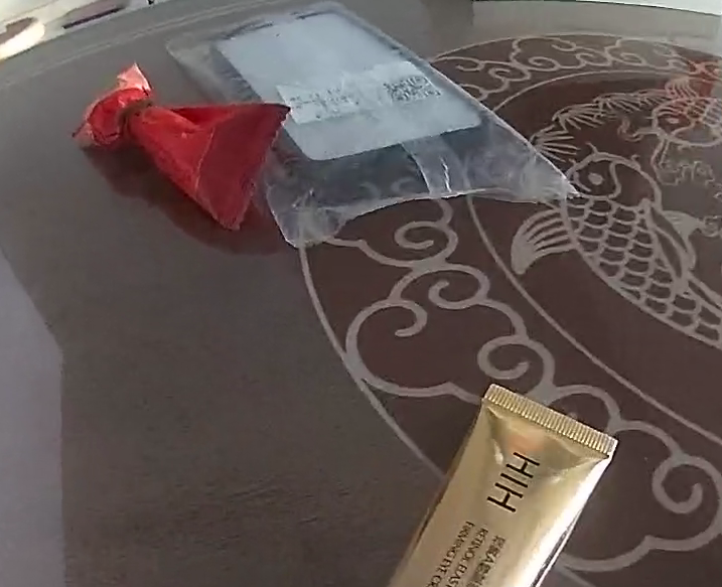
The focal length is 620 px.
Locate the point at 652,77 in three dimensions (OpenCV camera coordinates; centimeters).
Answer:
(14.7, -12.2, 28.7)

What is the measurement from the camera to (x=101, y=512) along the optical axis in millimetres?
134

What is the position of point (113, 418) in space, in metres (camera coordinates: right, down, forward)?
(-0.066, 0.031, 0.154)

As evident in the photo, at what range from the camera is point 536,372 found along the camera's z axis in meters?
0.155

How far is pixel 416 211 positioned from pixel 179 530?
12.5cm

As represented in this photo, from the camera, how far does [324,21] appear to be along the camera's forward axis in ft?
1.030

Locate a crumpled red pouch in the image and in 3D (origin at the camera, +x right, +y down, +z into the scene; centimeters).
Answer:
(210, 148), at (-5.0, -5.2, 20.9)

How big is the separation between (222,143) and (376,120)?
5.7 centimetres

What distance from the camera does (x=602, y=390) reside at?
0.151 meters

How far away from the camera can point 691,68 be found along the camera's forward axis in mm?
301

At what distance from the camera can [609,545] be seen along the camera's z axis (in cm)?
12.1

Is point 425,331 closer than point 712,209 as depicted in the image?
Yes

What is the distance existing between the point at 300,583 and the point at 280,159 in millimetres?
156

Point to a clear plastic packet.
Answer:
(362,118)

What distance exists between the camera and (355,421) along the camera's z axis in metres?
0.148

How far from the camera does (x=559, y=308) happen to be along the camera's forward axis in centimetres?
17.1

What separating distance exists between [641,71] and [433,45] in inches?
4.24

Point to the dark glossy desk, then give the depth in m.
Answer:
[170, 400], 0.156 m

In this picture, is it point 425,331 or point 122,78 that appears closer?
point 425,331

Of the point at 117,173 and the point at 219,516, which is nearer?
the point at 219,516
